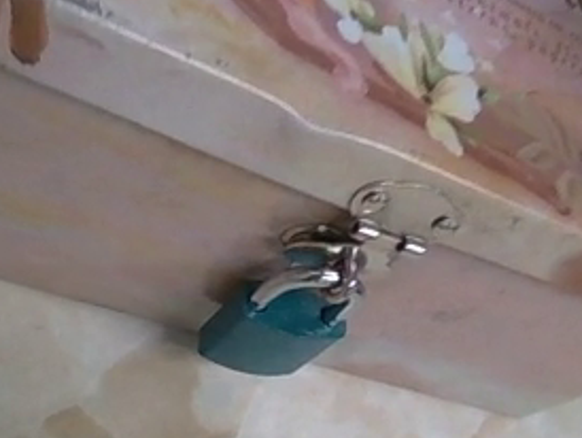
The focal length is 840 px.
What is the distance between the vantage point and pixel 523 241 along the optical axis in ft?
0.52

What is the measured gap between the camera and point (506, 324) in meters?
0.19

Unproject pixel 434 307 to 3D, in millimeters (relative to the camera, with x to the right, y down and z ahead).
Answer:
(32, 20, 185)

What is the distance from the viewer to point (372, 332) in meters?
0.20

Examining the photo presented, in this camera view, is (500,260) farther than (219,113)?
Yes

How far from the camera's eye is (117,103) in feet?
0.41

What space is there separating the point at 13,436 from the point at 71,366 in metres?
0.02

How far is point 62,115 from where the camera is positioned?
0.13m

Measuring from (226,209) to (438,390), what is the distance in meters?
0.11

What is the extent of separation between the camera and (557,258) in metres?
0.17

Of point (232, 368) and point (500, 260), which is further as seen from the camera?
point (232, 368)

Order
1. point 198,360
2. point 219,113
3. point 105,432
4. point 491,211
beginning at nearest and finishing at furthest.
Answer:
point 219,113, point 491,211, point 105,432, point 198,360

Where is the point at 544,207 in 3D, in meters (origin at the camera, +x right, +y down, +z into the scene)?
(0.047, -0.002, 0.158)

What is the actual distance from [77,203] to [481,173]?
2.85 inches

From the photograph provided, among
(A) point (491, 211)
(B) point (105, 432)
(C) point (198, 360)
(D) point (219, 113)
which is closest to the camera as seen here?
(D) point (219, 113)

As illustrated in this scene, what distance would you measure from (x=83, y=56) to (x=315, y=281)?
64mm

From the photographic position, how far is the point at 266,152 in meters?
0.14

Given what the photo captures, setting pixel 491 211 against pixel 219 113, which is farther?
pixel 491 211

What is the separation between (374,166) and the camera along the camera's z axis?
0.14 metres

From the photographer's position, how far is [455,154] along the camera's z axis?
149 mm

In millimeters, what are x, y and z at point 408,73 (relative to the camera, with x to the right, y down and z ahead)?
(21, -26, 153)

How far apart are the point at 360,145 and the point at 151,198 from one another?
0.126 ft

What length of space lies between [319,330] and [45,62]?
80mm
